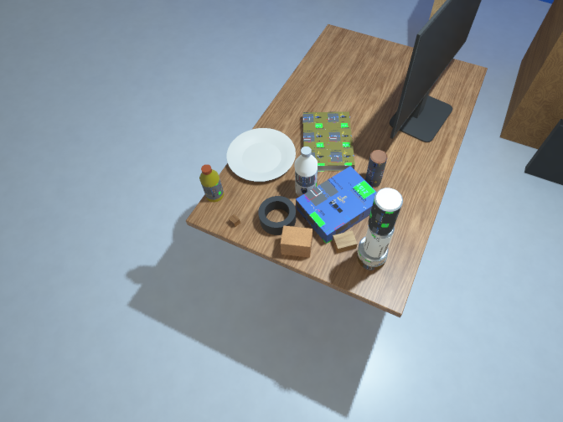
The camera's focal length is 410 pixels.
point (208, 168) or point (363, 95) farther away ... Point (363, 95).
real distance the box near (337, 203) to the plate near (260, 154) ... 0.35 meters.
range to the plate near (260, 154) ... 1.42 meters.
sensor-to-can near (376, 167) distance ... 1.23 meters.
